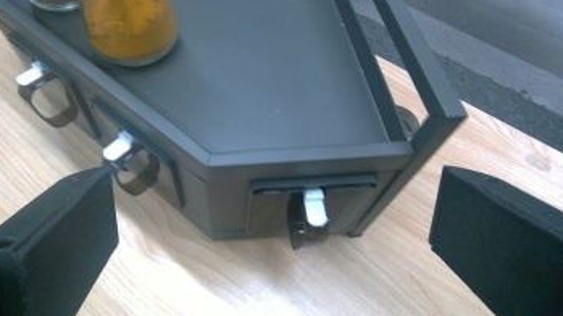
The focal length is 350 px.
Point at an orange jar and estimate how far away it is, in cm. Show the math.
Location: (126, 7)
Edges: (85, 20), (170, 0)
Size in pixels = sqrt((170 - 85)^2 + (20 - 0)^2) = 87 px
True size ≈ 5.4 cm
Depth = focal length * true size / size in pixels = 350 * 5.4 / 87 = 21.7 cm
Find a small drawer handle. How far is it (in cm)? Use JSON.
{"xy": [313, 207], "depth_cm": 21.0}
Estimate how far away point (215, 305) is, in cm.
27.0
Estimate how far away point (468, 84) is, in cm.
122.9
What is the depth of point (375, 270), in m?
0.291
